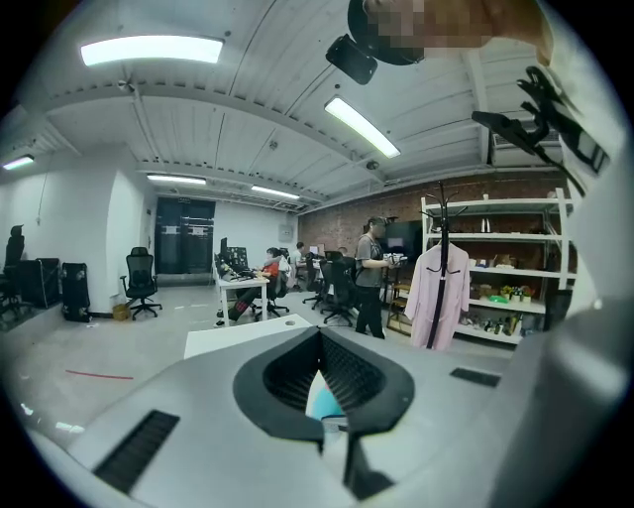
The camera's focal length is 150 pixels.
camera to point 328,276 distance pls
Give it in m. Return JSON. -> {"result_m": 2.304}
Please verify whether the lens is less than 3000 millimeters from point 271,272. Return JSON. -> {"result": true}
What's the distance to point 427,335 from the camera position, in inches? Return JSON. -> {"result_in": 39.1}
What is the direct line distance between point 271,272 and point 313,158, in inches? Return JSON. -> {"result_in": 87.2}
